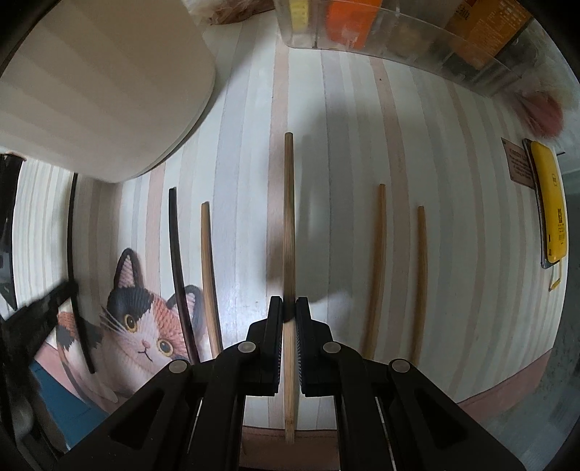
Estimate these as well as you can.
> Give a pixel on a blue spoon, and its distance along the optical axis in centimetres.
Not in view
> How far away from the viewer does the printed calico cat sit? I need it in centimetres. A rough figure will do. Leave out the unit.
14
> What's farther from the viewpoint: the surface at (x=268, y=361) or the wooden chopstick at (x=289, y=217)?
wooden chopstick at (x=289, y=217)
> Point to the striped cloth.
(x=452, y=217)
